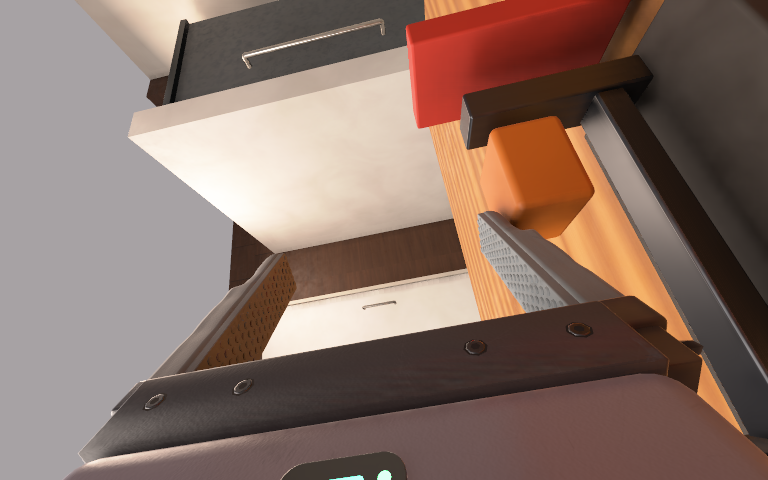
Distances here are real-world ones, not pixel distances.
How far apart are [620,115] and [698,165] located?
0.044 meters

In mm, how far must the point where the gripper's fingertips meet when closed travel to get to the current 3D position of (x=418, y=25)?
138

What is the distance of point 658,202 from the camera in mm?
152

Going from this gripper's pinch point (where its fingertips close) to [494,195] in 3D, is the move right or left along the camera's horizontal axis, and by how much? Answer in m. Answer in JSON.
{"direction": "right", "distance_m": 0.063}

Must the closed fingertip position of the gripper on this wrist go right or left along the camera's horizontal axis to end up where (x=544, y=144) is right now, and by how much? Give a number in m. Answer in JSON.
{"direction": "right", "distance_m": 0.079}

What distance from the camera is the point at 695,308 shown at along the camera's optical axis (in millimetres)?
142

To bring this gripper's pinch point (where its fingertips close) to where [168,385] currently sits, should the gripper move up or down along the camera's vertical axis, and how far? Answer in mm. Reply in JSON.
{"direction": "down", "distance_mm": 27}

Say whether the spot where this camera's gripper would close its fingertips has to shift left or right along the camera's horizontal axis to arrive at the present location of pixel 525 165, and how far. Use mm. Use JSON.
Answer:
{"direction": "right", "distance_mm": 68}

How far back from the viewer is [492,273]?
2.264 ft

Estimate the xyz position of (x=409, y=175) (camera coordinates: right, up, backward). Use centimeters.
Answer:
(17.7, 44.8, -222.5)

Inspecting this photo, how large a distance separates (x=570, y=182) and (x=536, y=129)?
0.111ft

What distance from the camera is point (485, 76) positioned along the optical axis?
21.3cm

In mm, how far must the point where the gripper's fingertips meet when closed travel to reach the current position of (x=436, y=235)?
2720

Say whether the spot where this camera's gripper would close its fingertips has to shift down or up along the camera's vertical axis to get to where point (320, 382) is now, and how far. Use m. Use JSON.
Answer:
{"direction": "down", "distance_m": 0.022}

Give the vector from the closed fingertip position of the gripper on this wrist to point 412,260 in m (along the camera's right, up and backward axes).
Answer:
(0.250, -0.172, -2.618)

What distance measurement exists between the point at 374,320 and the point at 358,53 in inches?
70.19

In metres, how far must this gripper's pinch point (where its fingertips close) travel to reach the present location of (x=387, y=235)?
2.754

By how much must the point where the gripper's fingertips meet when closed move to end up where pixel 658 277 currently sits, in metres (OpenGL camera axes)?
(0.186, -0.018, -0.031)

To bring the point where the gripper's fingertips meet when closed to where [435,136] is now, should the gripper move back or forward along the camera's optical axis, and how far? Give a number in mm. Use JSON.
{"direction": "forward", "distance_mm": 960}

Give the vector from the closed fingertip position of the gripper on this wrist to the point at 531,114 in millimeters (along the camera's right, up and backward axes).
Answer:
(87, 81, -2)
